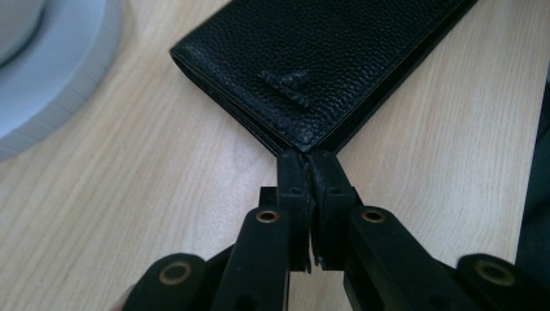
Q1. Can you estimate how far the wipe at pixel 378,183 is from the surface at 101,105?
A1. This image doesn't seem to have a wipe in it.

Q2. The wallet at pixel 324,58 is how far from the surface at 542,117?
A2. Approximately 11.8 cm

